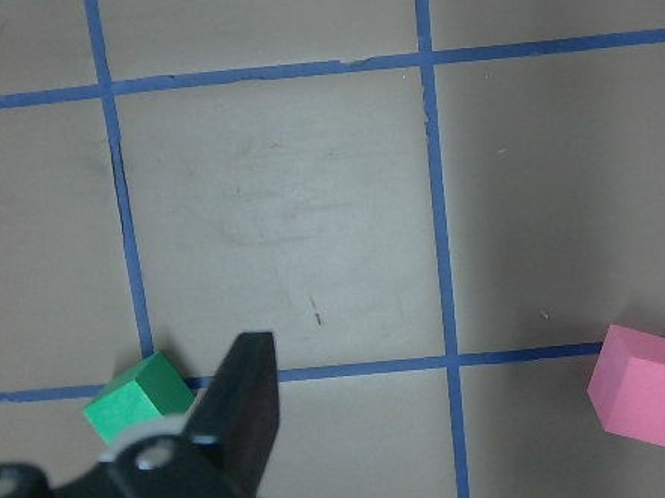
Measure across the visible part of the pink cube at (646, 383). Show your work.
True size ≈ 7.5 cm
Endpoints: (632, 438), (659, 337)
Size in pixels = √((659 - 632)² + (438 - 337)²) = 105 px
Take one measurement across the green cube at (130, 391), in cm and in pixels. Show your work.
True size ≈ 4.3 cm
Endpoints: (119, 373), (149, 420)
Size in pixels = √((149 - 119)² + (420 - 373)²) = 56 px
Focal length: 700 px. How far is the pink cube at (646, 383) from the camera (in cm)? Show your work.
Distance from the camera = focal length · true size / size in pixels = 700 · 7.5 / 105 = 50.0 cm
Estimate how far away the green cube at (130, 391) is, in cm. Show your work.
Distance from the camera = focal length · true size / size in pixels = 700 · 4.3 / 56 = 53.8 cm
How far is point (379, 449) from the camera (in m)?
0.571
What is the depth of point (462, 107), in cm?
52.2
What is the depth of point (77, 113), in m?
0.522
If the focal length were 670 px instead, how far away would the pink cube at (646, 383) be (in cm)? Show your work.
Distance from the camera = focal length · true size / size in pixels = 670 · 7.5 / 105 = 47.9 cm
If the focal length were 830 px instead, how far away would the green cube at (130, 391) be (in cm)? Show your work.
Distance from the camera = focal length · true size / size in pixels = 830 · 4.3 / 56 = 63.7 cm
